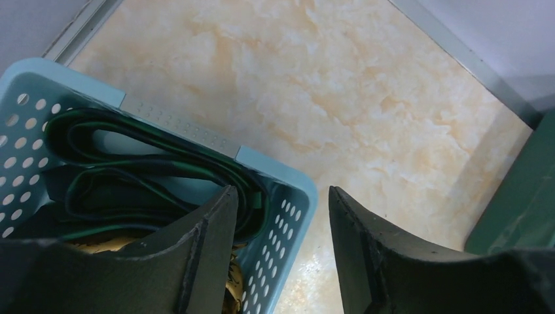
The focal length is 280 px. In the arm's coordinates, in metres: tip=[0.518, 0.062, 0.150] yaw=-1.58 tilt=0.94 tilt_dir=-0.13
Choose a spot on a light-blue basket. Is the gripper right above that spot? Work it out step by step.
Light-blue basket: at (275, 163)
Going straight down, the gripper lands at: (265, 186)
Offset right in the picture ≈ 0.003 m
Offset up in the picture ≈ 0.017 m
Picture right, in the arm's axes = (cos(yaw), sin(yaw)) = (cos(-1.58), sin(-1.58)) = (-0.009, -1.000)
Picture up, in the arm's axes = (-sin(yaw), cos(yaw)) = (1.000, -0.009)
Move = offset right * picture right + offset up * picture up = 0.003 * (-0.009, -1.000) + 0.017 * (1.000, -0.009) = (0.017, -0.003) m
Target = tip + move = (0.518, 0.062) + (0.017, -0.003) = (0.535, 0.059) m
Distance to move = sqrt(0.017^2 + (-0.003)^2) = 0.017 m
Lined up (within 0.02 m)? 0.017 < 0.02, so yes
